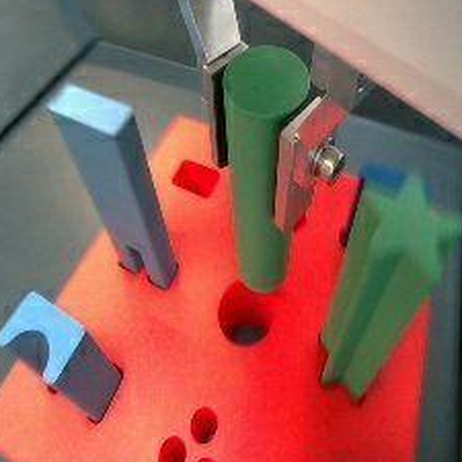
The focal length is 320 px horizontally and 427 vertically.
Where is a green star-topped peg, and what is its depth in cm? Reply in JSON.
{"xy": [399, 249], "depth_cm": 10.7}
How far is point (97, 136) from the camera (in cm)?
14.5
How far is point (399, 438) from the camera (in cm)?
17.2
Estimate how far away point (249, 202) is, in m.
0.146
